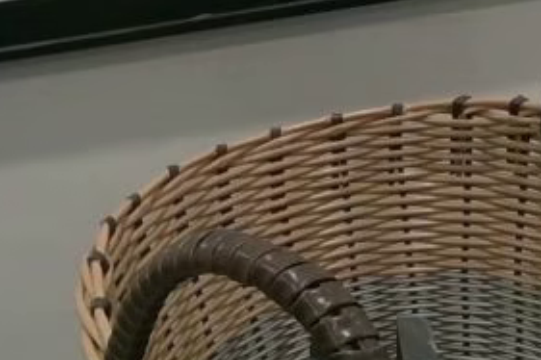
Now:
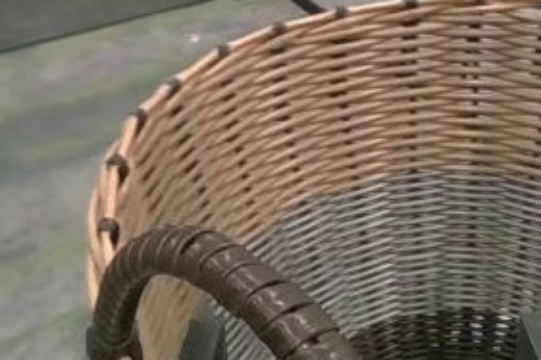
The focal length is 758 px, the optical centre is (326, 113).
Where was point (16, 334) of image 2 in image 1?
out of view
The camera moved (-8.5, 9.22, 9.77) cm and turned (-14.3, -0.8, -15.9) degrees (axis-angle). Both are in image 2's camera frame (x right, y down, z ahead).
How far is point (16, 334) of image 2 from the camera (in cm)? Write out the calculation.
Match in image 1: out of view, so can't triangulate
Estimated depth ≈ 120.8 cm
